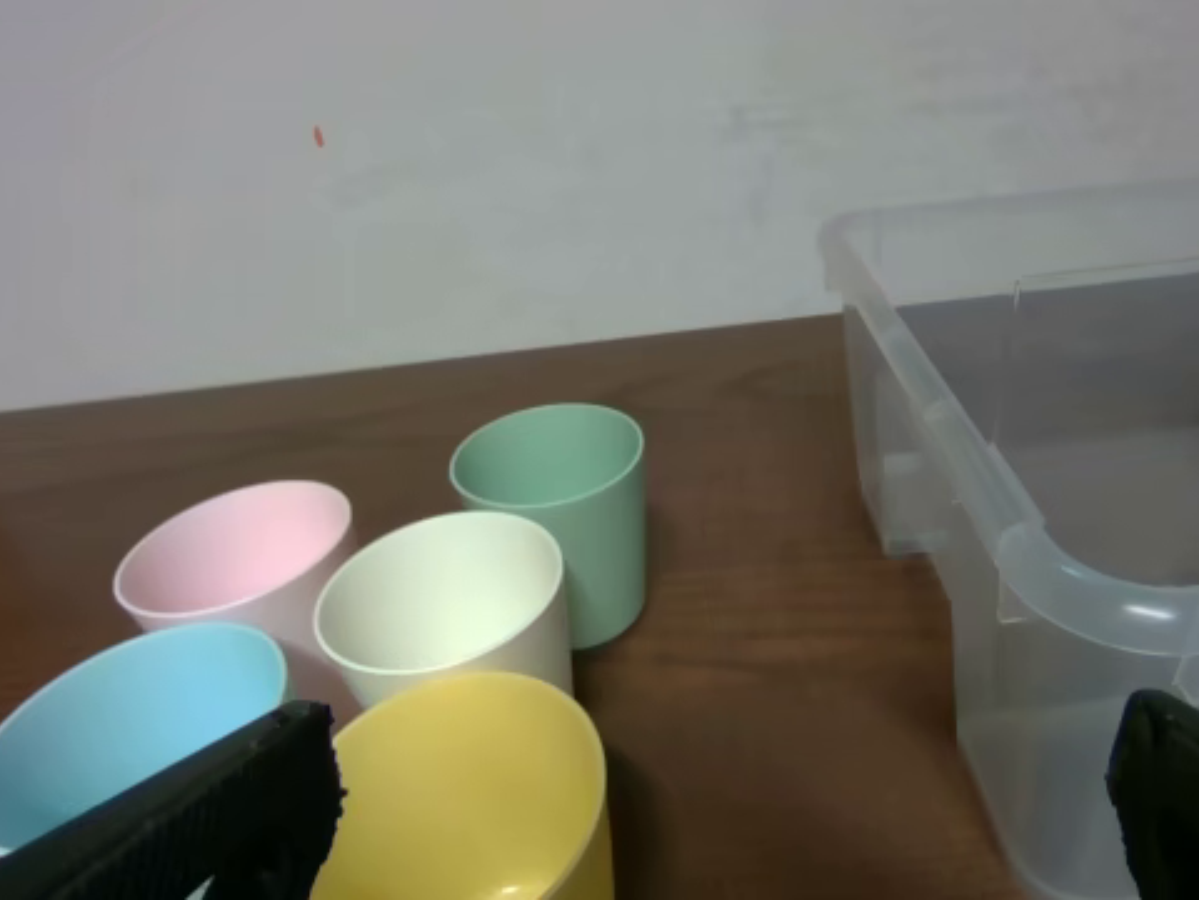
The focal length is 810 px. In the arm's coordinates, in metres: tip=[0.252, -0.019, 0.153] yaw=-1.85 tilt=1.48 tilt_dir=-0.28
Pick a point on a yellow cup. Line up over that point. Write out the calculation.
Yellow cup: pixel (470, 758)
Spot straight below the gripper: below the image
Offset right in the image ≈ -0.072 m
Offset up in the image ≈ 0.085 m
Image right, in the arm's axes = (cos(yaw), sin(yaw)) = (cos(-1.85), sin(-1.85)) = (-0.276, -0.961)
Image up, in the arm's axes = (-sin(yaw), cos(yaw)) = (0.961, -0.276)
Move = offset right × image right + offset up × image up = -0.072 × (-0.276, -0.961) + 0.085 × (0.961, -0.276) = (0.102, 0.046) m
Target = tip + move = (0.252, -0.019) + (0.102, 0.046) = (0.354, 0.027) m
Length of the move = √(0.102² + 0.046²) = 0.112 m
Lined up before moving (within 0.02 m)? 0.112 ≥ 0.02, so no
